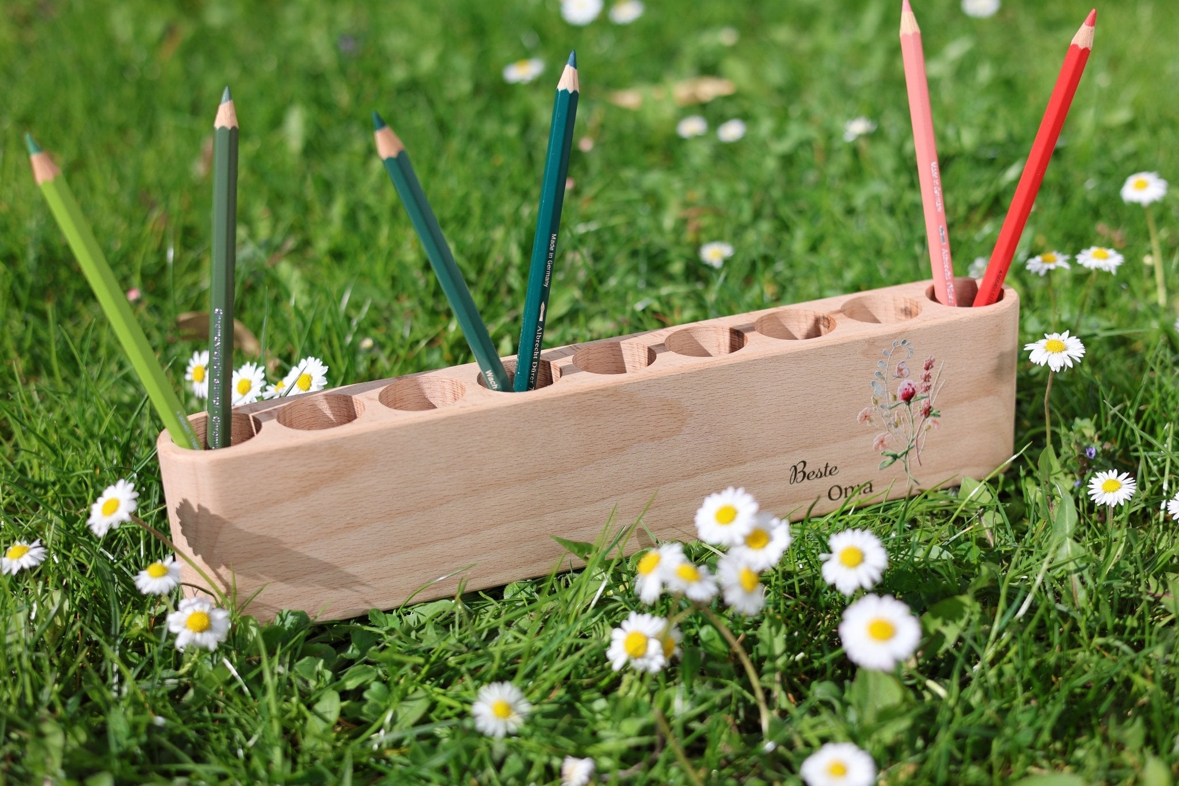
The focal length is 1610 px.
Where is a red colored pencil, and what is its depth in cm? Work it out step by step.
Pixel: (1038, 162)
Opposite edges: (984, 303), (1094, 8)
Span in pixels = √((1094 - 984)² + (303 - 8)²) = 315 px
Actual span ≈ 12.1 cm
Distance from the camera = focal length · actual span / span in pixels = 1610 · 12.1 / 315 = 61.8 cm
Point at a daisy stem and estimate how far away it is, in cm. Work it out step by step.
Pixel: (744, 663)
Opposite edges: (706, 606), (769, 732)
Span in pixels = √((769 - 706)² + (732 - 606)²) = 141 px
Actual span ≈ 4.8 cm
Distance from the camera = focal length · actual span / span in pixels = 1610 · 4.8 / 141 = 54.8 cm
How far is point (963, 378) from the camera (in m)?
0.636
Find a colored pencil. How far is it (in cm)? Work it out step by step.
Pixel: (224, 274)
Opposite edges: (221, 444), (228, 87)
Span in pixels = √((228 - 221)² + (444 - 87)²) = 357 px
Actual span ≈ 12.6 cm
Distance from the camera = focal length · actual span / span in pixels = 1610 · 12.6 / 357 = 56.8 cm
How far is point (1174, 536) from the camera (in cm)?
62.5
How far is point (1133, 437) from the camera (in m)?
0.686
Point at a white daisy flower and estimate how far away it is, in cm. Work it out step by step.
Pixel: (878, 631)
Opposite edges: (840, 629), (920, 635)
Span in pixels = √((920 - 840)² + (635 - 629)²) = 80 px
Actual span ≈ 2.6 cm
Distance from the camera = focal length · actual span / span in pixels = 1610 · 2.6 / 80 = 52.3 cm
